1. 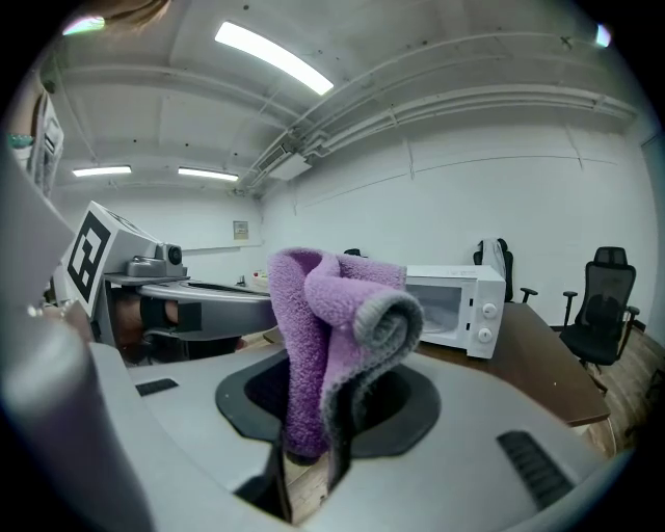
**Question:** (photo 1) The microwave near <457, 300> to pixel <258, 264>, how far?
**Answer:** 5.03 m

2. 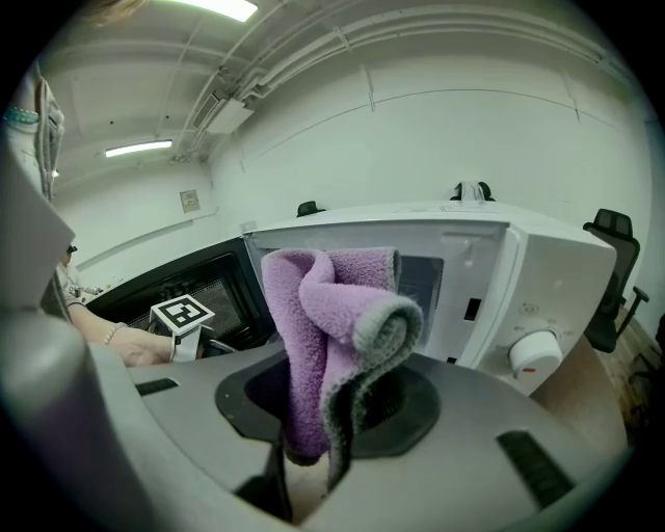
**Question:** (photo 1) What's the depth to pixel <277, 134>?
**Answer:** 2.45 m

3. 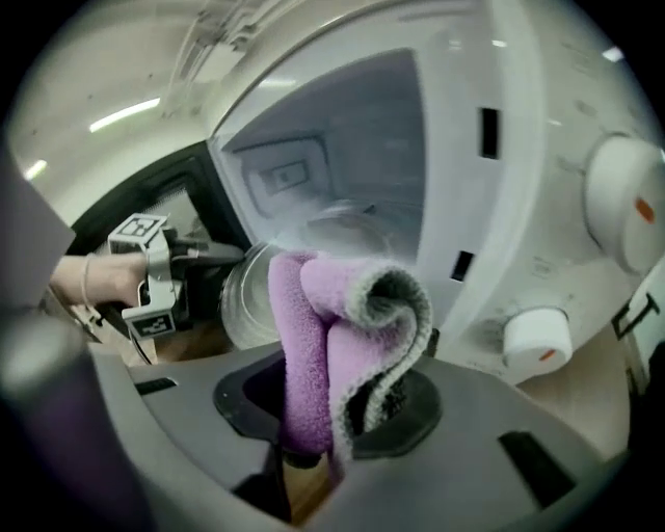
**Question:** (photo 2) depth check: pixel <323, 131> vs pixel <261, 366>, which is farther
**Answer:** pixel <323, 131>

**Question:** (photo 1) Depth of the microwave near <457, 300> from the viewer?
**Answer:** 0.59 m

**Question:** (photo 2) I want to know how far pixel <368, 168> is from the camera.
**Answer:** 1.62 m

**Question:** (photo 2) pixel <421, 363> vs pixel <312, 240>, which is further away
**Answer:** pixel <312, 240>

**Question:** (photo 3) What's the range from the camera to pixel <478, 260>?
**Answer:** 0.08 m

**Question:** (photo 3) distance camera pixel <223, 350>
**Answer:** 0.17 m

